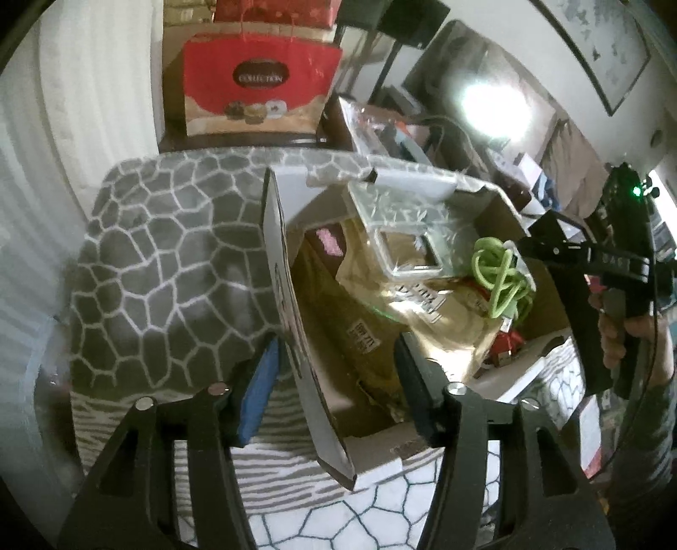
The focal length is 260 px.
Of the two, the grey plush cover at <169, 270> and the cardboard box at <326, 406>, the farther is the grey plush cover.
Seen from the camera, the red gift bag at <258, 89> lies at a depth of 43.6 centimetres.
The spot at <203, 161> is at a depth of 21.7 centimetres.
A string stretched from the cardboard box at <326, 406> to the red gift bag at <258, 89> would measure 58.1 centimetres.
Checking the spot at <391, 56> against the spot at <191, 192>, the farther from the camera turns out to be the spot at <391, 56>.
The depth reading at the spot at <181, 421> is 6.2 centimetres.
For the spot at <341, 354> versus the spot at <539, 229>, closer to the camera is the spot at <341, 354>.
